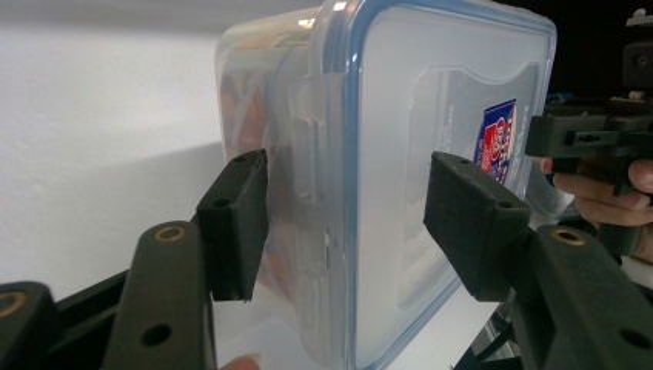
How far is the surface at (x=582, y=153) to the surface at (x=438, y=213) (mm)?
148 mm

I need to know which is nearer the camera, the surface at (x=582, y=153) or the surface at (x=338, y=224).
The surface at (x=338, y=224)

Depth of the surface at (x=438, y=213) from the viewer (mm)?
99 mm

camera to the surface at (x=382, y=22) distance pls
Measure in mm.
88 mm

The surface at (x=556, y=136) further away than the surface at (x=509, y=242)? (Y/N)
Y

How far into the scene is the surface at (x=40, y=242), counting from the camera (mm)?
115 mm

